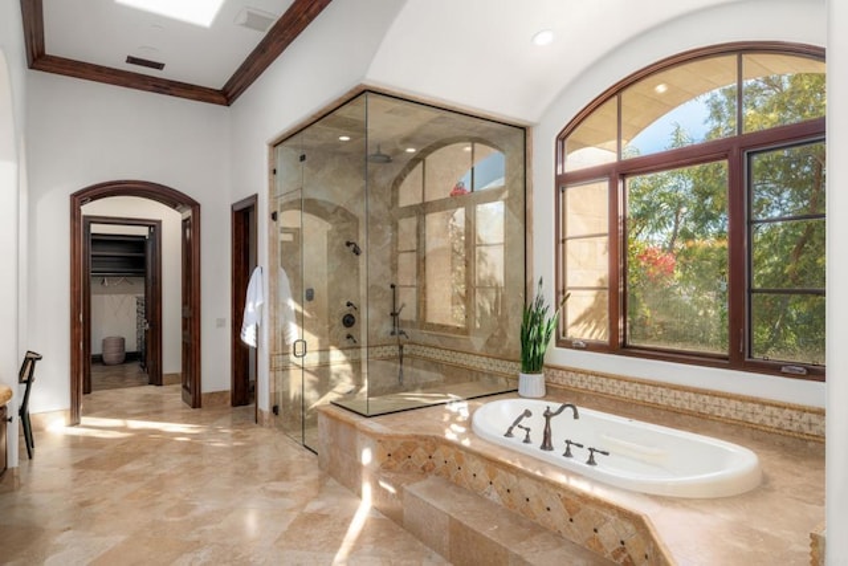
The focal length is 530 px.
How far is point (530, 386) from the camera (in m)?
3.87
